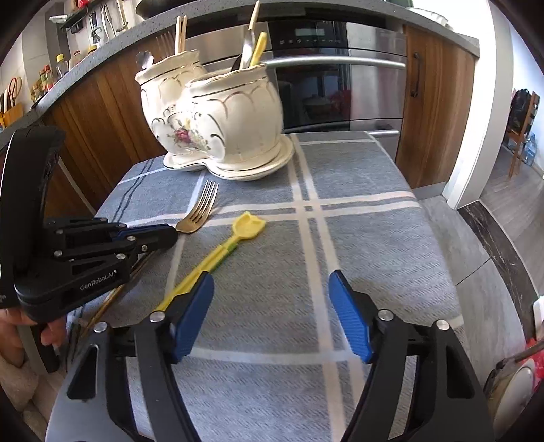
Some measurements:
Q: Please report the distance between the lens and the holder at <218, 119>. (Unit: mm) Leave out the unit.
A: 157
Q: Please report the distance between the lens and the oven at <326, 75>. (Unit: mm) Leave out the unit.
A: 402
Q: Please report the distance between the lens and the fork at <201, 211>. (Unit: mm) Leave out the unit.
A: 205
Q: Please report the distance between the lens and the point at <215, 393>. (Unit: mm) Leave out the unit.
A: 92
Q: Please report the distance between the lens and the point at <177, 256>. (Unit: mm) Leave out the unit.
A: 170
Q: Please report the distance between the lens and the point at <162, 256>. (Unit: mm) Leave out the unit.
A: 172
